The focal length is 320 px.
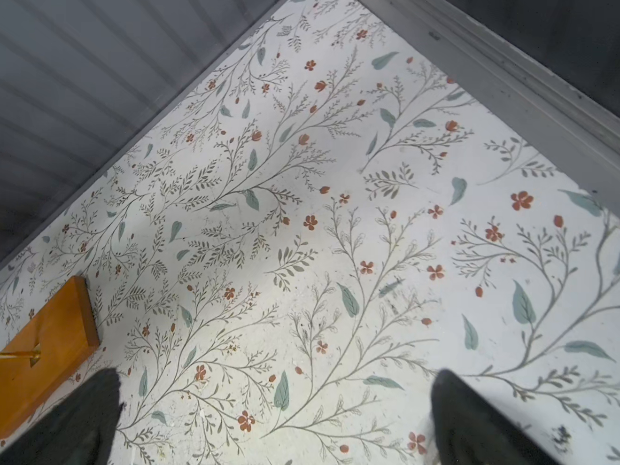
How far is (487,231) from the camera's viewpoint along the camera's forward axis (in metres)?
0.305

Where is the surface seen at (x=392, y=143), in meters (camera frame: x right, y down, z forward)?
(0.089, -0.094, 0.357)

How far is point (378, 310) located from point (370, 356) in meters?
0.040

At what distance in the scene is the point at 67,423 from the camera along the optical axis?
0.068 meters

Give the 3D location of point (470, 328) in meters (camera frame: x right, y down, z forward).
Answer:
(0.134, 0.074, 0.292)

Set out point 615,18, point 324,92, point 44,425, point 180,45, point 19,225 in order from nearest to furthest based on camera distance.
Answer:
point 44,425, point 615,18, point 324,92, point 180,45, point 19,225

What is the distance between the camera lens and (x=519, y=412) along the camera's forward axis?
26.8 centimetres

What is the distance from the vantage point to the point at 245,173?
420mm

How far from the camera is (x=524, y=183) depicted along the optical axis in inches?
11.95

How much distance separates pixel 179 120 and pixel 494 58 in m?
0.445

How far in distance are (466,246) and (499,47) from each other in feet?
0.770

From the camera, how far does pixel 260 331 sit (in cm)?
35.8

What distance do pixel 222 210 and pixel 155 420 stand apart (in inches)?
9.89

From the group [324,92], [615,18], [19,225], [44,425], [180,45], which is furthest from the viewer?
[19,225]

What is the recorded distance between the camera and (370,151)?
364 millimetres

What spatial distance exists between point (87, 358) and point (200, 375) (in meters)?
0.204

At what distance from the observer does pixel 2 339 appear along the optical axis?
527 mm

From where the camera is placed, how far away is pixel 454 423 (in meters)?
0.094

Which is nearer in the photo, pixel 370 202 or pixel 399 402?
pixel 399 402

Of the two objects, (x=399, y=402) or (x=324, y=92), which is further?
(x=324, y=92)

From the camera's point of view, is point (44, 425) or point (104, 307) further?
point (104, 307)

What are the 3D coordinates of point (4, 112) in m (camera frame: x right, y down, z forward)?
(-0.471, -0.172, 0.425)

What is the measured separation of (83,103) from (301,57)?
0.368m
